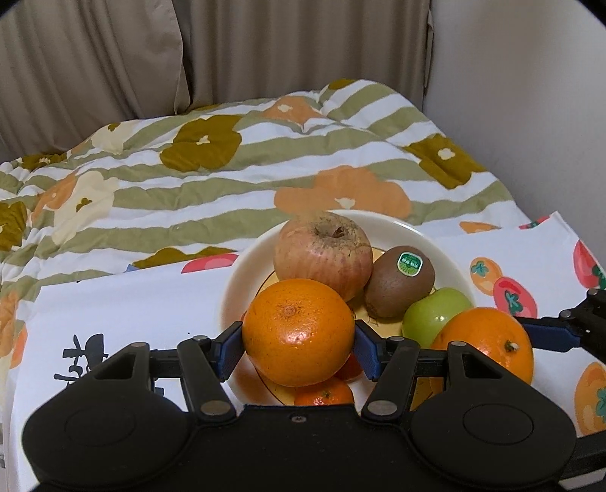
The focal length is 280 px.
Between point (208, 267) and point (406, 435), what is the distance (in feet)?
0.803

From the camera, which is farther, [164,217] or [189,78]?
[189,78]

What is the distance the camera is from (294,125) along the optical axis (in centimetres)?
74.7

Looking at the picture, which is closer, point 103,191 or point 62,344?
point 62,344

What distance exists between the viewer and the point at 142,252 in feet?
1.755

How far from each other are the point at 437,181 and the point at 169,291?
643 mm

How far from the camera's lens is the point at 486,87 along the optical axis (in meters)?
0.688

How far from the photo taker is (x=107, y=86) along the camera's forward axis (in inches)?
30.80

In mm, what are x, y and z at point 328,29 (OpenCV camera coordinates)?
(119, -940, 844)

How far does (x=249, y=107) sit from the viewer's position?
0.936 m

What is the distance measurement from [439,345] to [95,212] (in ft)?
2.526

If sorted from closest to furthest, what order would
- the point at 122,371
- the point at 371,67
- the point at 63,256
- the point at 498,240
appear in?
the point at 122,371 < the point at 498,240 < the point at 63,256 < the point at 371,67

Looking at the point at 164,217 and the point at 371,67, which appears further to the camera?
the point at 371,67

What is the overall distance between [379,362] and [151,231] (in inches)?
23.44

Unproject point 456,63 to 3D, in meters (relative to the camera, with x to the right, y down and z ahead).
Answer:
(0.623, -0.790, 0.775)

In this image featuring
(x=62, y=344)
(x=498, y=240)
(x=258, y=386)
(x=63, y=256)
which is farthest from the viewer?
(x=63, y=256)

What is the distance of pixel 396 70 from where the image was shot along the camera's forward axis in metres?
1.015

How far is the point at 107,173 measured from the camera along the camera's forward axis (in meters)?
0.678

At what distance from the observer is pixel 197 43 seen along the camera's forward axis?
745 mm

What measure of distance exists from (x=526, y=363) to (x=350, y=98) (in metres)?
0.969

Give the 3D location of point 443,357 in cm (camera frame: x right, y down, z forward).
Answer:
(5.3, 3.5, 9.0)

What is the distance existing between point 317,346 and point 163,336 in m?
0.153

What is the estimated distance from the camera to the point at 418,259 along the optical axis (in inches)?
7.83
